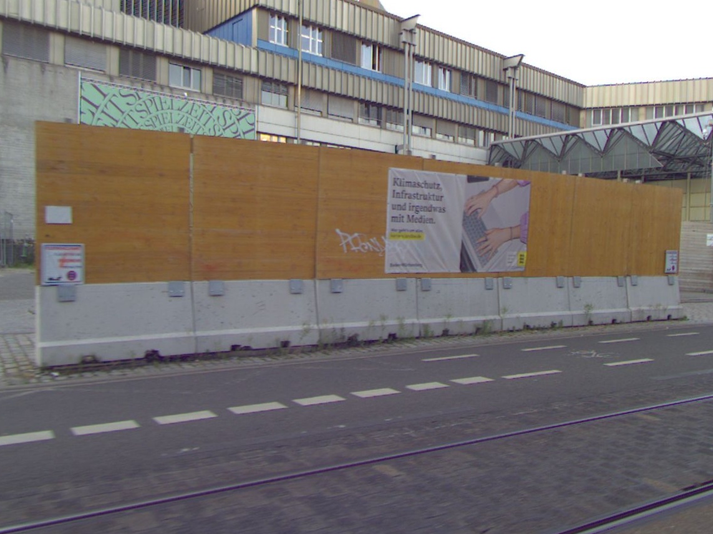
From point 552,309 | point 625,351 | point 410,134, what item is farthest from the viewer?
point 410,134

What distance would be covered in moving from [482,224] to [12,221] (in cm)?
2187

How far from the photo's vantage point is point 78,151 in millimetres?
7740

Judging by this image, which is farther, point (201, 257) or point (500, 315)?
point (500, 315)

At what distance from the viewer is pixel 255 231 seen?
9.10 meters

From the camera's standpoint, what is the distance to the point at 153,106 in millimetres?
29236

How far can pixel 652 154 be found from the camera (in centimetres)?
3826

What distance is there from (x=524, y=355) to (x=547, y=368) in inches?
35.9

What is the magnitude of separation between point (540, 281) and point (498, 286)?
122 centimetres

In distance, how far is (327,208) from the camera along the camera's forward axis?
9721mm

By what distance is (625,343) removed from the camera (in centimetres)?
1006

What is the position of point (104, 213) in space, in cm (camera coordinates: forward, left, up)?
(796, 334, 68)

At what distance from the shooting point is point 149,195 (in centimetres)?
824

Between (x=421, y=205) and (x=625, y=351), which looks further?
(x=421, y=205)

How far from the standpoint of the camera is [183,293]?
853 centimetres

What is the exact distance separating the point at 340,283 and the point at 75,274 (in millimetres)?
4005

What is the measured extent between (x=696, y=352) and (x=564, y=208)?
417 cm

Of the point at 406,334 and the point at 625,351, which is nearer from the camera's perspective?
the point at 625,351

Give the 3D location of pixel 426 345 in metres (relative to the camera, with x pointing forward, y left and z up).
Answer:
(9.84, -1.09, -1.19)

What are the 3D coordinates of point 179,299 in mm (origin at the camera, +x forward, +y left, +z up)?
(8458, 2474, -431)

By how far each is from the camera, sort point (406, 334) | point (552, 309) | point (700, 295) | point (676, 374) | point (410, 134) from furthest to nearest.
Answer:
point (410, 134), point (700, 295), point (552, 309), point (406, 334), point (676, 374)

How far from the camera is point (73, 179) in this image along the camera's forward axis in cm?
773

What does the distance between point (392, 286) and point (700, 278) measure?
17588 millimetres
